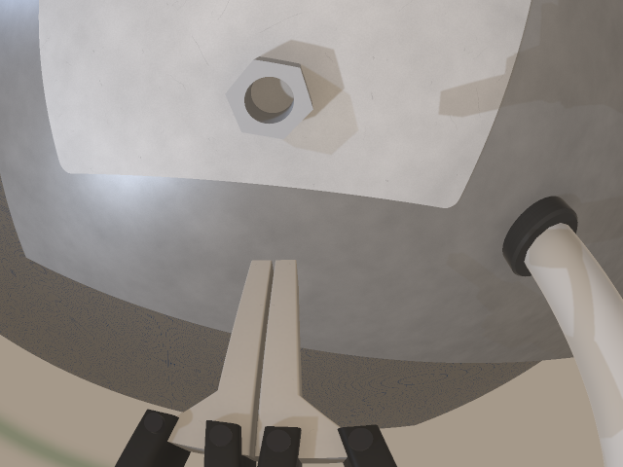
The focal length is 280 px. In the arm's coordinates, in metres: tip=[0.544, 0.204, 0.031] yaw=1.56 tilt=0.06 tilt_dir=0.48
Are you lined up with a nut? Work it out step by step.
Nut: pixel (263, 119)
Where the gripper would land: (286, 149)
Offset right in the picture ≈ -0.010 m
Offset up in the picture ≈ 0.024 m
Picture right, in the arm's axes = (cos(yaw), sin(yaw)) = (cos(1.56), sin(1.56)) = (0.011, 1.000)
Picture up, in the arm's axes = (-sin(yaw), cos(yaw)) = (-1.000, 0.011)
Move = offset right × picture right + offset up × picture up = -0.010 × (0.011, 1.000) + 0.024 × (-1.000, 0.011) = (-0.024, -0.010) m
New position = tip + move = (0.544, 0.204) + (-0.024, -0.010) = (0.520, 0.194) m
Length of the move = √((-0.024)² + (-0.010)²) = 0.026 m
Lined up (within 0.02 m)? 0.026 ≥ 0.02, so no
